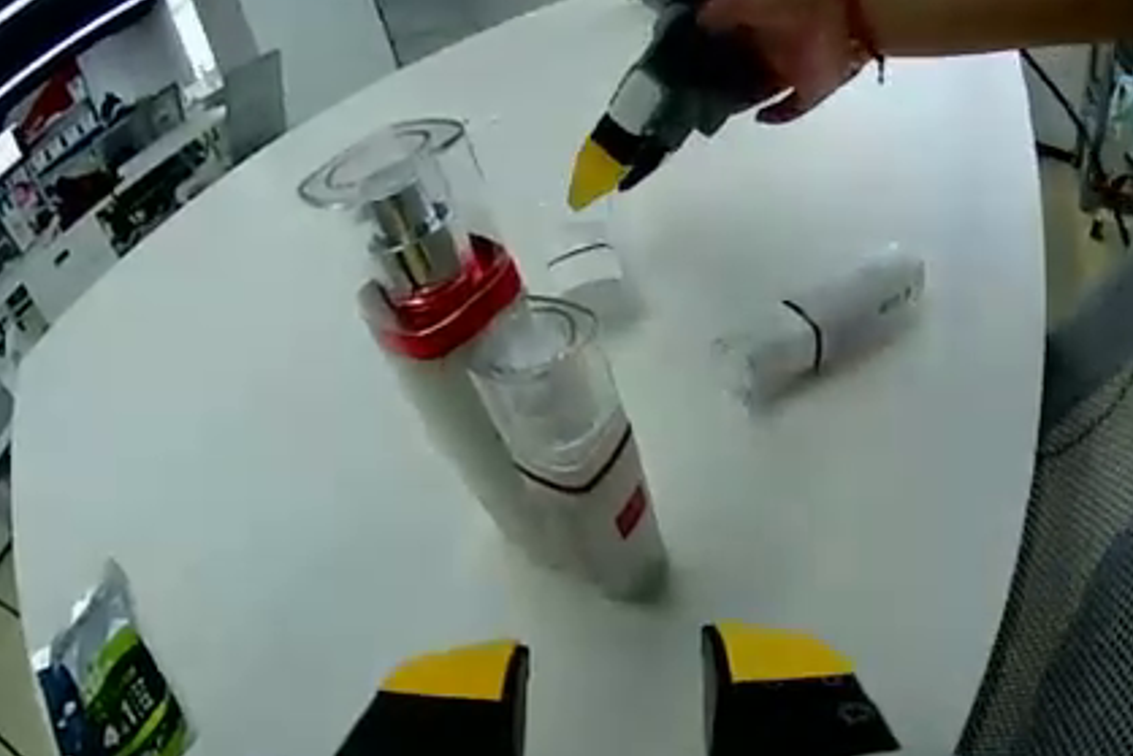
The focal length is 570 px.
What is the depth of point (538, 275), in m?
0.369
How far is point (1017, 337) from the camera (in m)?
0.248
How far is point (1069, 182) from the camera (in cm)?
172.8
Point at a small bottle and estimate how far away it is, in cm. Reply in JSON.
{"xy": [540, 369], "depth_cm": 12.7}
